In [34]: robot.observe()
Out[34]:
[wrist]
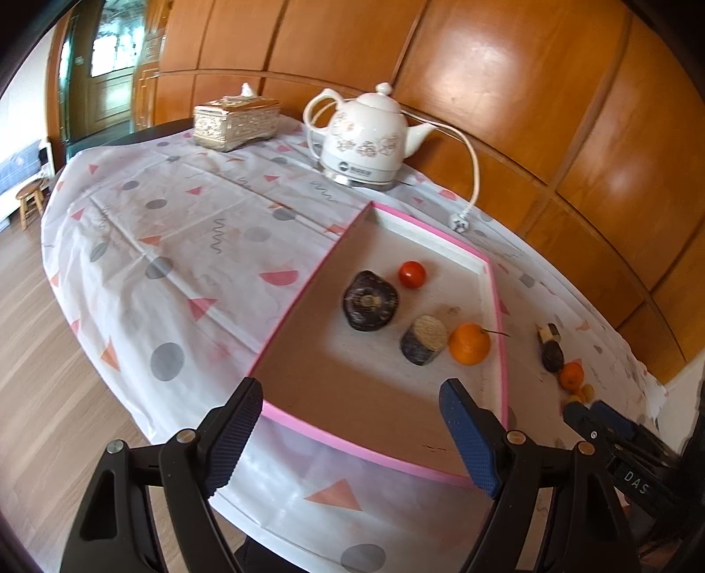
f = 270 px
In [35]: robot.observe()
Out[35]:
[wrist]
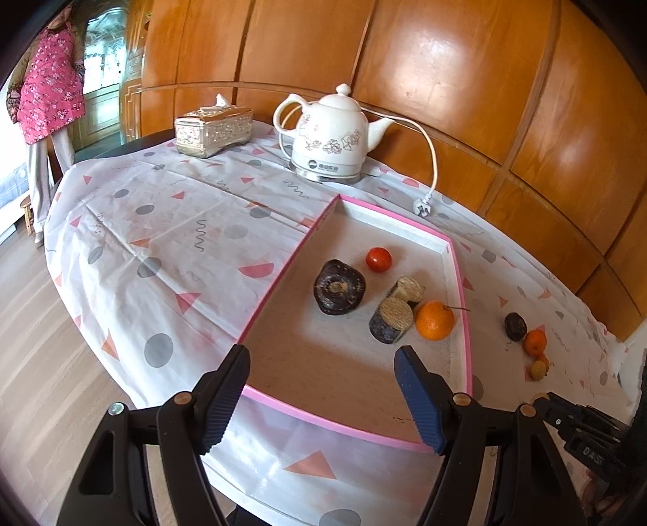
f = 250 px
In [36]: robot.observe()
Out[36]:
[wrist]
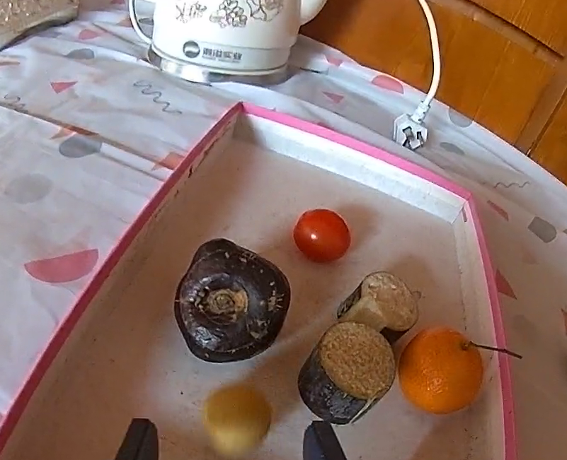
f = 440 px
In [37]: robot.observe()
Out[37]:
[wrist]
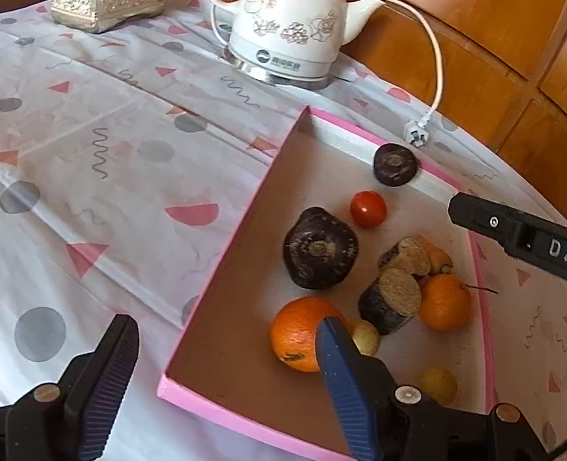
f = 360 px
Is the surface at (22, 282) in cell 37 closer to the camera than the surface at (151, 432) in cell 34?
no
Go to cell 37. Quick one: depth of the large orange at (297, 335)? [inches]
6.5 inches
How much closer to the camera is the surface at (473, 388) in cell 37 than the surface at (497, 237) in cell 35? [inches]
9.6 inches
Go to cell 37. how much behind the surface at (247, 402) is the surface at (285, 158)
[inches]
5.7 inches
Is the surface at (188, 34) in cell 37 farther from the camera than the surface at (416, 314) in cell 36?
yes
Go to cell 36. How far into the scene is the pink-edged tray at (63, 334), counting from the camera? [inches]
5.4 inches
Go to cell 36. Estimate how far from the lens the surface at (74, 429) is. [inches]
5.2 inches
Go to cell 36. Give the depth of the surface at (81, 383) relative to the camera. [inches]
5.8 inches
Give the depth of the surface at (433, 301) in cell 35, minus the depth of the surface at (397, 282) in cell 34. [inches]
-2.5 inches
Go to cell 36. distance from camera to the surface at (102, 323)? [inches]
6.6 inches
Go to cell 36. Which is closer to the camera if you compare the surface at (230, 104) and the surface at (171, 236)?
the surface at (171, 236)
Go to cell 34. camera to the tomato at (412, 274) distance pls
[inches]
10.7 inches
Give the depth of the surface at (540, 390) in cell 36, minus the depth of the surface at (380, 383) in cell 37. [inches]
5.6 inches
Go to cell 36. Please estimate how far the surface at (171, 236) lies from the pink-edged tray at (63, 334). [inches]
3.7 inches
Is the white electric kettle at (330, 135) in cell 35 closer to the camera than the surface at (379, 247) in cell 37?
no
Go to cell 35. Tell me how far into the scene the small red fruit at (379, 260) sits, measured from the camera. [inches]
10.6 inches
